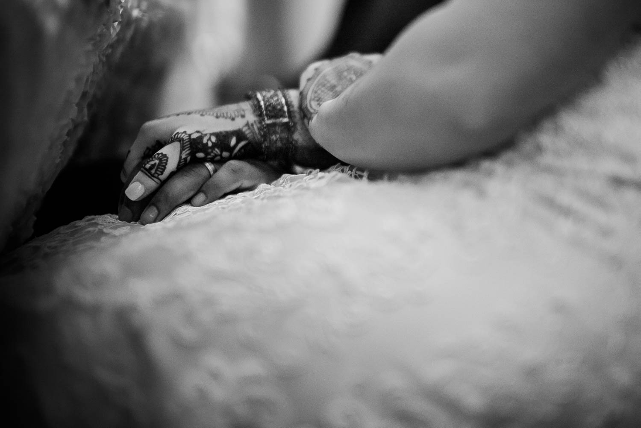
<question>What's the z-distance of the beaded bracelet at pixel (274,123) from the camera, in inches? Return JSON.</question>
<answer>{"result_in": 18.2}</answer>
